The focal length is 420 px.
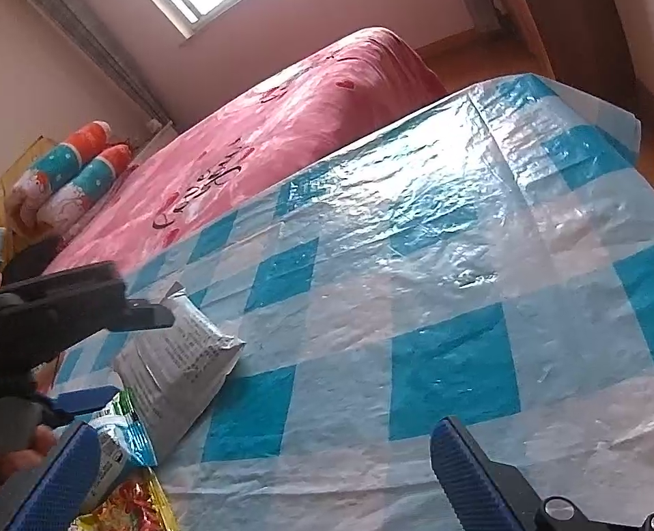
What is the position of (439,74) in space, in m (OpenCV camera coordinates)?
(0.600, -0.980, 1.955)

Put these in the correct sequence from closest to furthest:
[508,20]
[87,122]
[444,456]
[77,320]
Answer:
[444,456], [77,320], [508,20], [87,122]

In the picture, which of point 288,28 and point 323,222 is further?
point 288,28

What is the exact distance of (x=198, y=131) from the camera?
1.681 meters

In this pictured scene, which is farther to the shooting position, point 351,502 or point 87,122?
point 87,122

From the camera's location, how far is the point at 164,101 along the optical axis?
282.7 cm

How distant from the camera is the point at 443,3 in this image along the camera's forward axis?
6.541 ft

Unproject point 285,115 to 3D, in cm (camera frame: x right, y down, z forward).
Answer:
(-9.5, -37.3, 99.1)

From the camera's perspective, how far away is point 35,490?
0.208 ft

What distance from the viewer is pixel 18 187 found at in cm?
165.6

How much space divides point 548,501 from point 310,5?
8.719ft

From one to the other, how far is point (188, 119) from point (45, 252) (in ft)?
5.157

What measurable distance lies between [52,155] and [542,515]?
2.373 m

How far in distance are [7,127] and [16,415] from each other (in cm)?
286.6

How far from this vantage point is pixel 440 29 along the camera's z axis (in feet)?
6.926

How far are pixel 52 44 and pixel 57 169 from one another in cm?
151.6

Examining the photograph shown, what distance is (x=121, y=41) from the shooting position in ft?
8.216

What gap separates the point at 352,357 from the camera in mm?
213

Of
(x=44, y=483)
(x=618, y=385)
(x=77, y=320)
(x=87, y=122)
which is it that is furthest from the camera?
(x=87, y=122)

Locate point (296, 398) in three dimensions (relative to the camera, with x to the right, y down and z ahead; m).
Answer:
(-0.015, 0.070, 0.213)

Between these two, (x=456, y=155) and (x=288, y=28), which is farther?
(x=288, y=28)

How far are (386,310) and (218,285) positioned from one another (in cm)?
18.1

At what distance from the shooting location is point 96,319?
198mm
